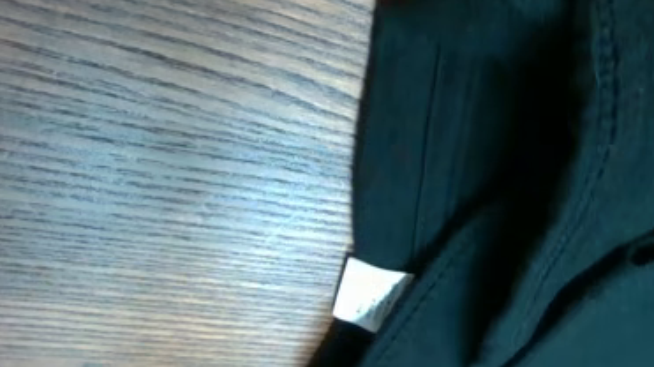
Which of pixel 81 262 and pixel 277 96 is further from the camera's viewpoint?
pixel 81 262

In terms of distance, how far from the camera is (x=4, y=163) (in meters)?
0.135

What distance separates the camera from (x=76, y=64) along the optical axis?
12.4cm

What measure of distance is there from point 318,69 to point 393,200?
4.2 centimetres

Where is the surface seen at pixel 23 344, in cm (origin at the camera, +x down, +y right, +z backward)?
(4.8, -8.9, -17.0)

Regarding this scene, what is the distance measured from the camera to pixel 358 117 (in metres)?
0.140

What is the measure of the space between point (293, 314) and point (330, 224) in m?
0.038

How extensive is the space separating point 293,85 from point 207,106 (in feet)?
0.065

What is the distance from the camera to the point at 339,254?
16.7cm

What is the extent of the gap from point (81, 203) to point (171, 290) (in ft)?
0.120

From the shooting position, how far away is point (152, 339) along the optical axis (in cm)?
17.7

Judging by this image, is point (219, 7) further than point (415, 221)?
No

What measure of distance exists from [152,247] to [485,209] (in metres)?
0.090

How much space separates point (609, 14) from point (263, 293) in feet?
0.382

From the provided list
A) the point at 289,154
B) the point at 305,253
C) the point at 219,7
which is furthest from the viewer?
the point at 305,253

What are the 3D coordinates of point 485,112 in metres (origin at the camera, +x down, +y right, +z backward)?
(-0.017, 0.039, -0.139)

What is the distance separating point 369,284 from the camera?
172 mm

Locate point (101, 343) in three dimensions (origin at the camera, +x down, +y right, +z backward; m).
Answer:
(0.048, -0.068, -0.175)

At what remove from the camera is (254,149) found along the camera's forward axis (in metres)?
0.141

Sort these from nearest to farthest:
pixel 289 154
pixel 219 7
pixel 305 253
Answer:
pixel 219 7, pixel 289 154, pixel 305 253

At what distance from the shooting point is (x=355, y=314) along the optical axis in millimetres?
179

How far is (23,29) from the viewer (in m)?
0.118
